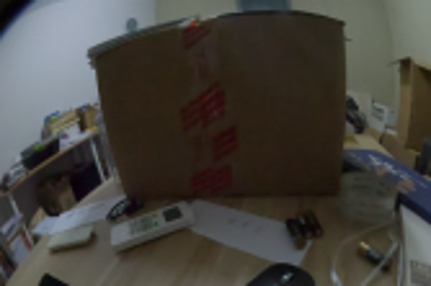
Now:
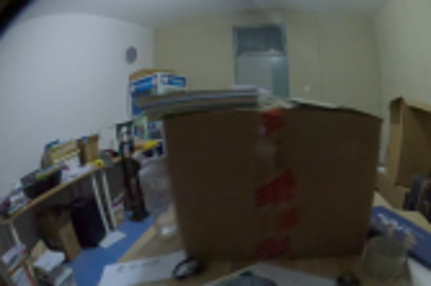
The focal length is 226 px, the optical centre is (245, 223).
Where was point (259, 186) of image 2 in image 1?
[185, 105]
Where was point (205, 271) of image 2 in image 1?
[137, 210]
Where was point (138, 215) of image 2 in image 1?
hidden
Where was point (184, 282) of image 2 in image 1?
[113, 221]
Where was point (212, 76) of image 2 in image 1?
hidden
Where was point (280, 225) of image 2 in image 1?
[215, 151]
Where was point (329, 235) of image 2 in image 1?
[283, 166]
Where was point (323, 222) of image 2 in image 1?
[273, 147]
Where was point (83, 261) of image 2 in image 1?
hidden
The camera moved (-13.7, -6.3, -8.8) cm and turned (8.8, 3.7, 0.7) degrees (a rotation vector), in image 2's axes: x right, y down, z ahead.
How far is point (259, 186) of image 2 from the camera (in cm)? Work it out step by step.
In image 1: (185, 105)
Lens distortion: too large to triangulate
Estimated depth ~ 40.1 cm
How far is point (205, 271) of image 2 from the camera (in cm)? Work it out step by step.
In image 1: (137, 210)
Lens distortion: too large to triangulate
Estimated depth ~ 45.5 cm
